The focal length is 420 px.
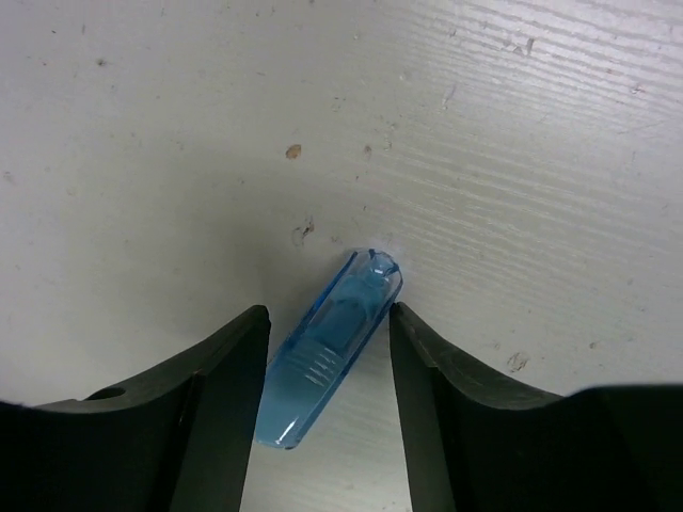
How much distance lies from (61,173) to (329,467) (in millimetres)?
152

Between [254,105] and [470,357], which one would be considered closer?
[470,357]

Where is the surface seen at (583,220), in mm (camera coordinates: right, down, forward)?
(78, -13, 137)

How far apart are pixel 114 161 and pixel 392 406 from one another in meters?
0.135

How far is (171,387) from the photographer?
0.247 ft

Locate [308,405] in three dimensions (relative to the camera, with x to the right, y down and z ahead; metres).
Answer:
(-0.012, 0.051, 0.148)

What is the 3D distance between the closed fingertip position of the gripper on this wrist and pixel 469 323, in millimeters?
50

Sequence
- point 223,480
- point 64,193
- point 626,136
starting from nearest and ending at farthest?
point 223,480
point 626,136
point 64,193

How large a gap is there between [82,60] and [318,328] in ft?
0.388

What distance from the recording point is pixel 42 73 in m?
0.140

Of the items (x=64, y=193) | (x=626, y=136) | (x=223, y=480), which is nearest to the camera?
(x=223, y=480)

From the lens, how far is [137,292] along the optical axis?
0.159m

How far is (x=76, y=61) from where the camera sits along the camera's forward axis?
0.138 metres

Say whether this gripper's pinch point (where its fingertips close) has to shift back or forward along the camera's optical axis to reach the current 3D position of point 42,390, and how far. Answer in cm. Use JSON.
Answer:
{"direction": "forward", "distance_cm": 2.6}

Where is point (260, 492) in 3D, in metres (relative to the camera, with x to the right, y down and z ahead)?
(-0.035, 0.100, 0.179)

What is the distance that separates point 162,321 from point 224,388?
8.1 centimetres

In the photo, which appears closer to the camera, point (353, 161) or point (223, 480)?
point (223, 480)

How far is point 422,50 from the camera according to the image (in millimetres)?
128

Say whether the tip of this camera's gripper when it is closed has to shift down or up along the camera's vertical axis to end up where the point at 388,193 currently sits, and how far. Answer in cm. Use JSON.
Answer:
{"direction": "up", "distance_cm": 4.1}

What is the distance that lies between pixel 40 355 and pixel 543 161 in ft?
0.671

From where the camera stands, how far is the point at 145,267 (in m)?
0.156

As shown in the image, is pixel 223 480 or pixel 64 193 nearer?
pixel 223 480

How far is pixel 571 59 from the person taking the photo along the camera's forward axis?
125 mm

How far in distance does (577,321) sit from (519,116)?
0.073 meters

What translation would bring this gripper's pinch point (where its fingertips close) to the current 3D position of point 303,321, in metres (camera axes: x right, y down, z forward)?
(-0.009, 0.003, 0.002)

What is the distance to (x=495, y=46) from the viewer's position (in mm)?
126

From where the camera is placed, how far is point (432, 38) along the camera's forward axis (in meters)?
0.127
